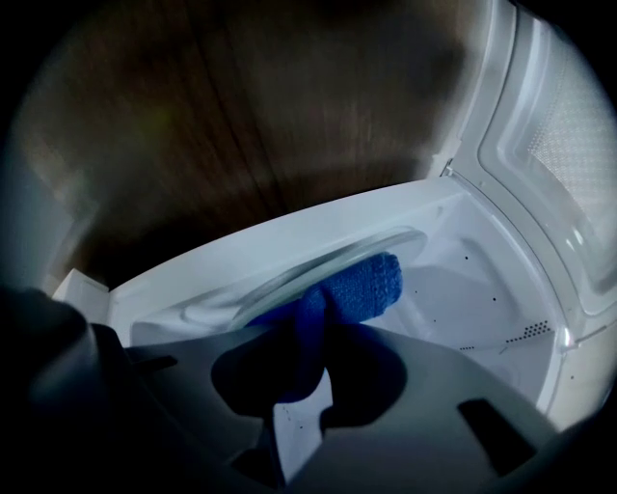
What is the depth value of the soft blue cloth near (366, 281)? Answer in a sentence.
The depth of the soft blue cloth near (366, 281) is 3.5 in.
Is the spot at pixel (444, 285) more remote from the camera than the spot at pixel (422, 304)?
nope
How much distance separates the camera from the spot at pixel (206, 292)? Answer in a sentence.
The depth of the spot at pixel (206, 292) is 2.5 in.
What's the z-distance of the spot at pixel (255, 281) from the camera? Answer in a sentence.
The distance from the camera to the spot at pixel (255, 281) is 2.8 in.
What's the depth of the spot at pixel (211, 303) in this frame? Answer in a sentence.
Judging by eye, the spot at pixel (211, 303) is 2.9 in from the camera.
how far the soft blue cloth near (366, 281) from the spot at pixel (444, 285)
Answer in a sentence.
Taking depth into account, the soft blue cloth near (366, 281) and the spot at pixel (444, 285) are 7.3 in apart.
How far is the spot at pixel (366, 312) from me, looking through this camera? Answer in a sentence.
The spot at pixel (366, 312) is at a depth of 3.5 in.
Does the spot at pixel (326, 244) fall at a range of less than 5 in from the camera?
yep
